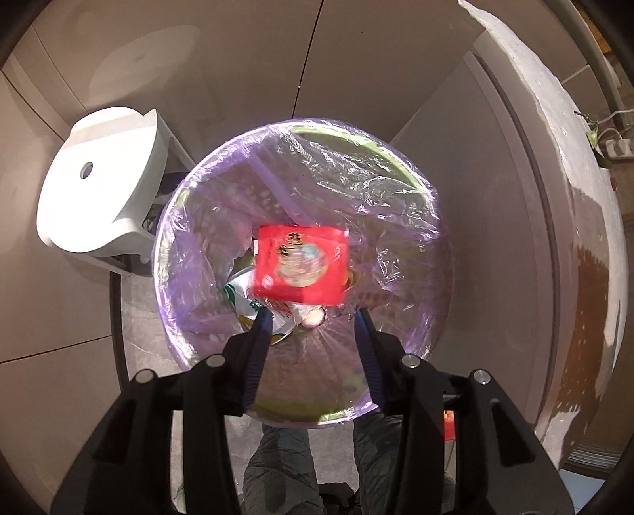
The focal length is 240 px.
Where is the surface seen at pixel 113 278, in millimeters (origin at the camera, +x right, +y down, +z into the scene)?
(-616, 62, 565)

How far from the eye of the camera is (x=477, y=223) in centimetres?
20.0

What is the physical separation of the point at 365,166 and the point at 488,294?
0.558 feet

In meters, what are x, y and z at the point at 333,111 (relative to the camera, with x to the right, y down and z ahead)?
(0.040, -0.292, 0.423)

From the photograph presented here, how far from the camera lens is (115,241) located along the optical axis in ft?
0.908

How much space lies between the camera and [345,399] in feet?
0.616

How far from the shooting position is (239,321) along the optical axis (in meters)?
0.307

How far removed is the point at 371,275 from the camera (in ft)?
0.950

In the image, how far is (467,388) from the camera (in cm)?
6.1

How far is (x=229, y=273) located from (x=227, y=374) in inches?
9.84

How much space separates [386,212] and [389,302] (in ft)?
0.334

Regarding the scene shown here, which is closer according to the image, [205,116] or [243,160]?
[243,160]

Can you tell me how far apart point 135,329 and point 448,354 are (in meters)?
0.833

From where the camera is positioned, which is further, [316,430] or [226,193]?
[316,430]

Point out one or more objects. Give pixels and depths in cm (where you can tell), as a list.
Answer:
- white stool (99, 190)
- grey tiled floor (142, 333): 62.0 cm

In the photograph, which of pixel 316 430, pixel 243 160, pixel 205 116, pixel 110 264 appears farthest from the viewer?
pixel 316 430

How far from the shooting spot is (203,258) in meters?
0.201

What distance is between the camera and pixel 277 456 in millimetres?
389
